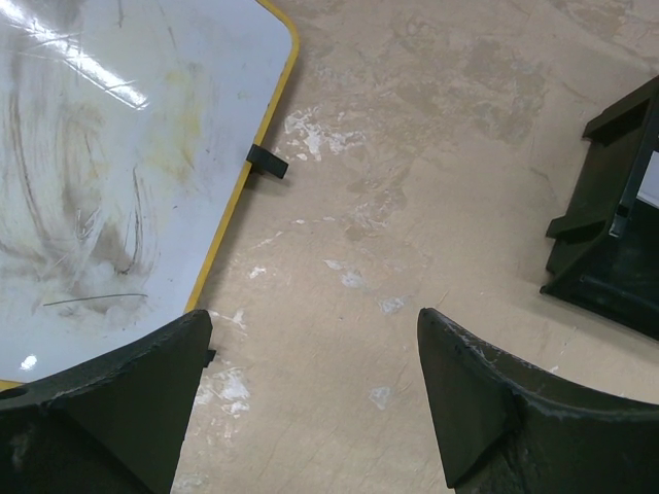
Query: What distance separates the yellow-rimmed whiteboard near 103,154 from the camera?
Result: About 24.2 cm.
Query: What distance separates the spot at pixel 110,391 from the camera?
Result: About 7.9 cm.
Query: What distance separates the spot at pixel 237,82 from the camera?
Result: About 28.4 cm.
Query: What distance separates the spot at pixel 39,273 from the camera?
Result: About 22.9 cm.
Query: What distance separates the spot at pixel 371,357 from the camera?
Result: About 30.7 cm.
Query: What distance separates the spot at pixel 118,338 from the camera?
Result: About 25.6 cm.
